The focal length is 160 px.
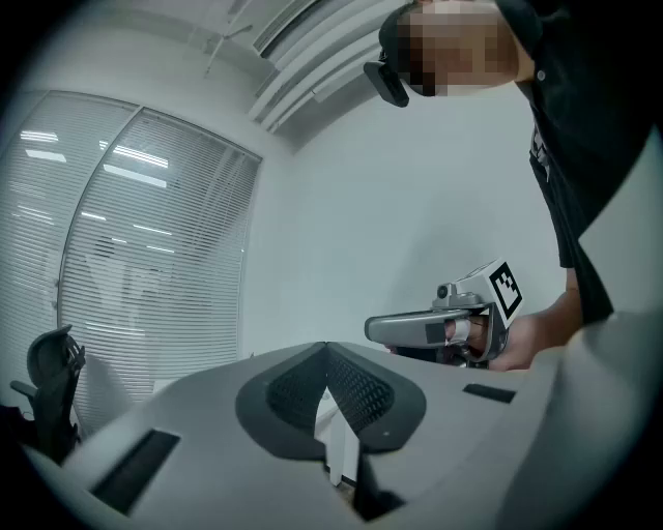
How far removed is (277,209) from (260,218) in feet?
0.603

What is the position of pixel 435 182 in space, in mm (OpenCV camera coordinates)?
(499, -396, 615)

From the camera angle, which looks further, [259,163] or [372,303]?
[259,163]

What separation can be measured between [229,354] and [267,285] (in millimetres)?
532

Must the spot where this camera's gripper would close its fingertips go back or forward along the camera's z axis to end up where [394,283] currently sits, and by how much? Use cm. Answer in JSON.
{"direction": "forward", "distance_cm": 55.7}

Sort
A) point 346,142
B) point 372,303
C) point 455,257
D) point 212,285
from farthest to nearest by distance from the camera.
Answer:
point 346,142
point 212,285
point 372,303
point 455,257

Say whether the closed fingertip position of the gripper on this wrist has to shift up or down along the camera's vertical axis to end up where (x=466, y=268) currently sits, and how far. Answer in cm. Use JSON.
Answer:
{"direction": "up", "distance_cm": 4.0}

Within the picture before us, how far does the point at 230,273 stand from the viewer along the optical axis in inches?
35.58

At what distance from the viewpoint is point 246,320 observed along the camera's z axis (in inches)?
35.66

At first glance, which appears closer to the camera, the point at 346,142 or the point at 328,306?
the point at 328,306

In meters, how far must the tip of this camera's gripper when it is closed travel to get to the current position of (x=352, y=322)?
0.682

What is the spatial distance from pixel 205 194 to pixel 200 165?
0.742 ft

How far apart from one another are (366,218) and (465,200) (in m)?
0.485

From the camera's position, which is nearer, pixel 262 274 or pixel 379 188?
pixel 379 188

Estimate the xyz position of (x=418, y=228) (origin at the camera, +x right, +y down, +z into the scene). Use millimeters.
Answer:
(391, -168, 643)

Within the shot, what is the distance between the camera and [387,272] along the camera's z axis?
2.263 ft

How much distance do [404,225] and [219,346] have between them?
4.063 feet

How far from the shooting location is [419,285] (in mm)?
606

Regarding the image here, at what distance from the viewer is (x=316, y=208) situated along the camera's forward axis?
1.022m

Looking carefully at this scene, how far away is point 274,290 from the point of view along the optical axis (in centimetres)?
109.8

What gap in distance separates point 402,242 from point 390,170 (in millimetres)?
434

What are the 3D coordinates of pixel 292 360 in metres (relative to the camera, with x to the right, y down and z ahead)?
(-0.021, 0.053, 0.077)

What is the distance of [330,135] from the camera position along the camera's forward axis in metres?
1.106

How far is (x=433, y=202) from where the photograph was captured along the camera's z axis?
0.614 meters

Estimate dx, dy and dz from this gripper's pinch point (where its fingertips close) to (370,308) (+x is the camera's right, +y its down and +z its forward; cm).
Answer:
(17.6, 15.3, 59.8)

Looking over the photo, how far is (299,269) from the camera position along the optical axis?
3.307 ft

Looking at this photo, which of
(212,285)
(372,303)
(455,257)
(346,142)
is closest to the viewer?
(455,257)
